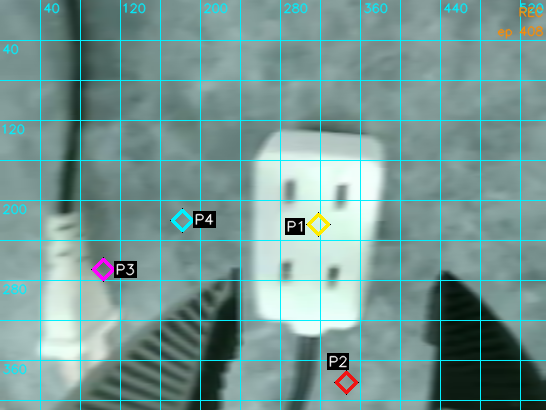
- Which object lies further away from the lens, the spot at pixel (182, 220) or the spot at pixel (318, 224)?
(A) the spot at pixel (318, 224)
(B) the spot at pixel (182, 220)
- B
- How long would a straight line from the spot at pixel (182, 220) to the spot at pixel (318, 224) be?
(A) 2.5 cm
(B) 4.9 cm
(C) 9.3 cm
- B
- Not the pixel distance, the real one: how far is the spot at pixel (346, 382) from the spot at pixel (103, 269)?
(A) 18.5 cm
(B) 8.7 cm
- B
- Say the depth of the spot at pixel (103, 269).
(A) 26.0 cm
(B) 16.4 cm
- B
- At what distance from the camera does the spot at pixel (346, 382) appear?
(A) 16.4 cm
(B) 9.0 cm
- A
